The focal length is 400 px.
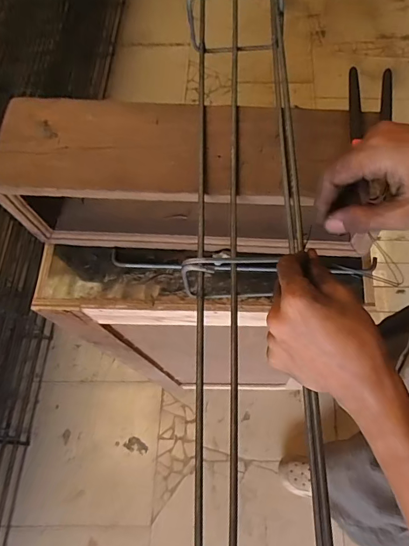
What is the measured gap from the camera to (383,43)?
2.017 meters

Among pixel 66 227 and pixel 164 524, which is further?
pixel 164 524

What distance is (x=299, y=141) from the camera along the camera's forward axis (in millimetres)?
480

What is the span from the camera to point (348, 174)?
0.278 meters

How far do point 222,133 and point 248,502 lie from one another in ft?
3.866

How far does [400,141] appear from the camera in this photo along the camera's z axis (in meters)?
0.262

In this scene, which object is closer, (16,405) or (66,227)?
(66,227)

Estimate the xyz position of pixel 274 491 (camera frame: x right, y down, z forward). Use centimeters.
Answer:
(23.6, 72.2, 127.0)

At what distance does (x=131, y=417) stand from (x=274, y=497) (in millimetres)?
555

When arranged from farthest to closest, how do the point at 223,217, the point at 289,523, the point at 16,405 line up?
1. the point at 16,405
2. the point at 289,523
3. the point at 223,217

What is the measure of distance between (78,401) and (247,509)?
0.687m

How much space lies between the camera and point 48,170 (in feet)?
1.662

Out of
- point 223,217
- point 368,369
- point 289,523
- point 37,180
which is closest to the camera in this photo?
point 368,369

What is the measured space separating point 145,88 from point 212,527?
6.944 feet

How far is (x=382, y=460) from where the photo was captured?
0.855 ft

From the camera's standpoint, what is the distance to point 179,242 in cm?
60.4

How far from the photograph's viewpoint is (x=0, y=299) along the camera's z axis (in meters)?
1.445

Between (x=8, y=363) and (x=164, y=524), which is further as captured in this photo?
(x=8, y=363)

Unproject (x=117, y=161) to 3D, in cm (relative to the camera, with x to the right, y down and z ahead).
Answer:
(-9.7, -12.9, 49.7)

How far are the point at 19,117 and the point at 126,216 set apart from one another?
0.174 m

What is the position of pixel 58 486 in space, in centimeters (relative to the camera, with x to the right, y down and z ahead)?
(-46.3, 69.9, 134.6)

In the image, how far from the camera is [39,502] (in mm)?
1335

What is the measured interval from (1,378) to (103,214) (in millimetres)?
1072
